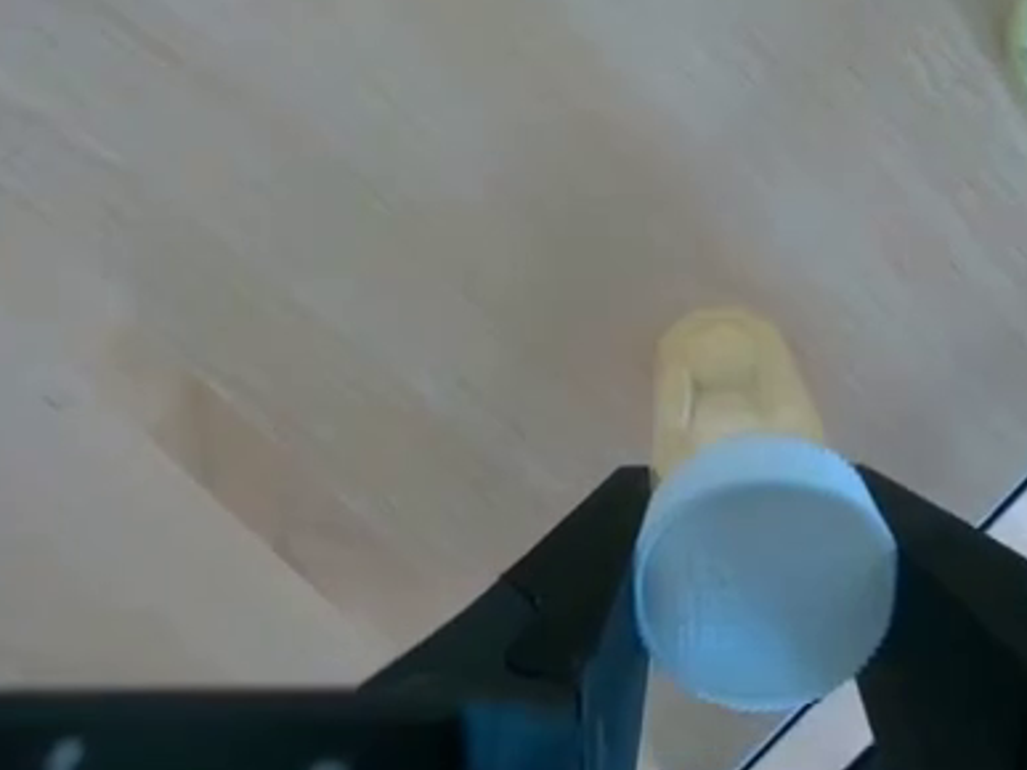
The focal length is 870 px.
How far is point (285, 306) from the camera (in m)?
0.127
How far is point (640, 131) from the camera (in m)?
0.127
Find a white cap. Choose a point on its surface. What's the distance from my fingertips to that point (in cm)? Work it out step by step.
Where the fingertips would meet: at (728, 518), depth ~ 10.9 cm
White cap: at (768, 542), depth ~ 7.9 cm
Forward = object depth - fingertip depth = 7.9 - 10.9 = -3.0 cm
Right of the fingertips ~ 0.1 cm
Down from the fingertips ~ -0.3 cm
Straight-line distance = sqrt(forward**2 + right**2 + down**2) = sqrt((-3.0)**2 + 0.1**2 + (-0.3)**2) = 3.0 cm
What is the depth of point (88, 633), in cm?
27.8
